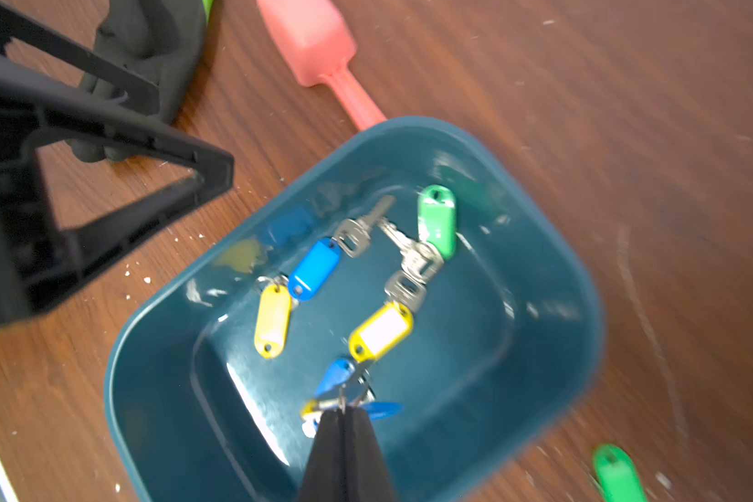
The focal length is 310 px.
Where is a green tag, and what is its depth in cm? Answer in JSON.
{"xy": [613, 464], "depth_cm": 19.2}
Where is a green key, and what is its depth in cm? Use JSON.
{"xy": [437, 203], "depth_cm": 21.2}
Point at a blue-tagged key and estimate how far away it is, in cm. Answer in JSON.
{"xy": [309, 276], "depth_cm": 22.3}
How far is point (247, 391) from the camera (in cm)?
22.2
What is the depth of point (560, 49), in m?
0.249
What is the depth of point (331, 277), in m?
0.229
